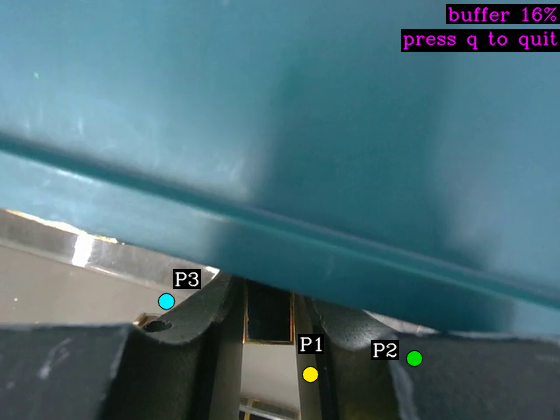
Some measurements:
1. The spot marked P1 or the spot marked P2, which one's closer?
The spot marked P2.
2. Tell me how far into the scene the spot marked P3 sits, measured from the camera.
9.0 inches.
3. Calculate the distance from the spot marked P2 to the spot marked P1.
2.5 inches.
